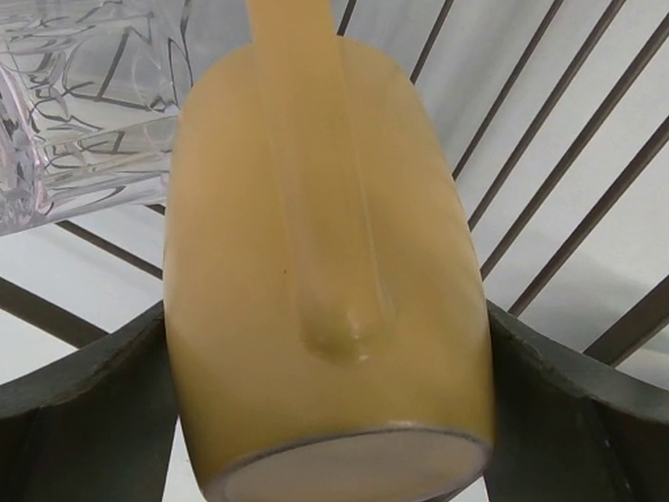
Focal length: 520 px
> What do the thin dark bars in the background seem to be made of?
They look like metal rods, probably part of a wire rack.
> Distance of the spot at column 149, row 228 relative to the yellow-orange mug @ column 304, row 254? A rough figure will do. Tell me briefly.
My estimate is 23 cm.
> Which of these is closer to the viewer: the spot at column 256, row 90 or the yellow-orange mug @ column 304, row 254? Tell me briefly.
Pretty sure it's the yellow-orange mug @ column 304, row 254.
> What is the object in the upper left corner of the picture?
It is a clear, see-through container that looks like a patterned drinking glass.
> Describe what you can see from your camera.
A yellow-orange mug fills the middle of my view, with its handle facing me and its pale base toward the bottom of the picture. Dark gripper fingers are on either side of it, and a clear patterned glass sits at the upper left. Behind them are thin dark rack bars against a whitish surface.
